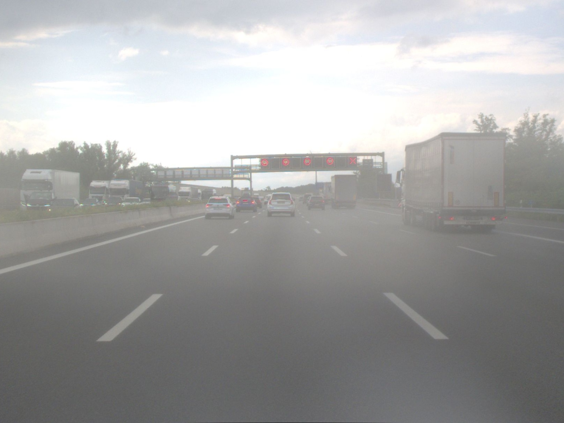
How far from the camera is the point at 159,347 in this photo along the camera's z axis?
1199 centimetres

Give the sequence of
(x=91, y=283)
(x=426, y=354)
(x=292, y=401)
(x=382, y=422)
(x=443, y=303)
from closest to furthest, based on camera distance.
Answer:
(x=382, y=422) < (x=292, y=401) < (x=426, y=354) < (x=443, y=303) < (x=91, y=283)

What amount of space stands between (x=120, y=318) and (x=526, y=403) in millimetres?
7009

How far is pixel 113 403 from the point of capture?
8688 millimetres

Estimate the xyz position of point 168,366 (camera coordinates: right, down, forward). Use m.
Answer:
(-0.98, 1.33, 10.48)

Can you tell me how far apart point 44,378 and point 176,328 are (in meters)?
3.79

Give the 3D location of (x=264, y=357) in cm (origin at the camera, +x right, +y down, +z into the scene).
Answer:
(-16, 134, 1122)

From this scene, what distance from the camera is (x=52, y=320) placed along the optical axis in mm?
14554

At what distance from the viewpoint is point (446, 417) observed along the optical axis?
831cm

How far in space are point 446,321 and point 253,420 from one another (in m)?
6.63

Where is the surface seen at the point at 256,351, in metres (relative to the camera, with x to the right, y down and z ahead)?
(-0.24, 1.35, 11.66)

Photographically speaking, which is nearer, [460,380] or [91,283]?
[460,380]

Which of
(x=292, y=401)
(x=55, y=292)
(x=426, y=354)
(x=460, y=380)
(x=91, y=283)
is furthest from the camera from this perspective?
(x=91, y=283)

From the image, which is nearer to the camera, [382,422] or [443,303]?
[382,422]

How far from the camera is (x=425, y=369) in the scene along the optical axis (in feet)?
34.5

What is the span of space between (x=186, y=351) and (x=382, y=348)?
202cm

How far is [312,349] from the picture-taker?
1172cm

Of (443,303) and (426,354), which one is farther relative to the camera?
(443,303)

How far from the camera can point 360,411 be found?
8455mm

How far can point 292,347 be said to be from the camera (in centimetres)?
1185

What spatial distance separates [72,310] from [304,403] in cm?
737

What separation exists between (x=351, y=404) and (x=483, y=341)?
13.5 ft

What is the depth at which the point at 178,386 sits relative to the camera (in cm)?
956
